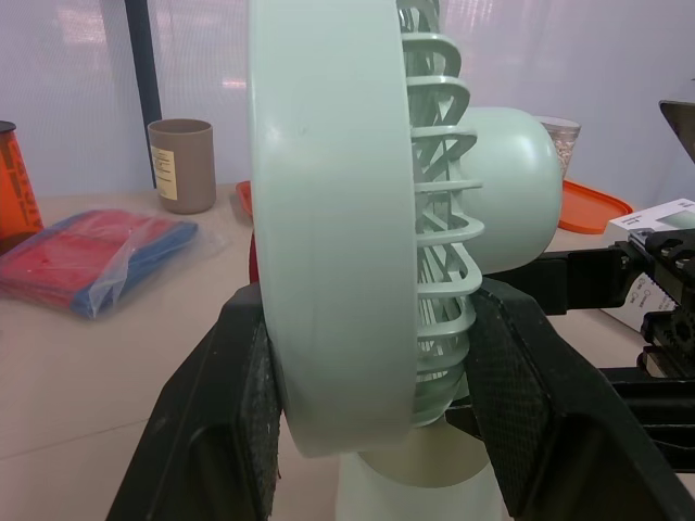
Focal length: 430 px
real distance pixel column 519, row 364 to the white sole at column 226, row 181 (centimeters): No white sole in this image.
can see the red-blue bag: Yes.
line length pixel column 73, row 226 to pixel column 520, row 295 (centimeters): 44.2
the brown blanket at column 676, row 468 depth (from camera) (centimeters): No brown blanket in this image.
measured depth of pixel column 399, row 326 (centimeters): 6.7
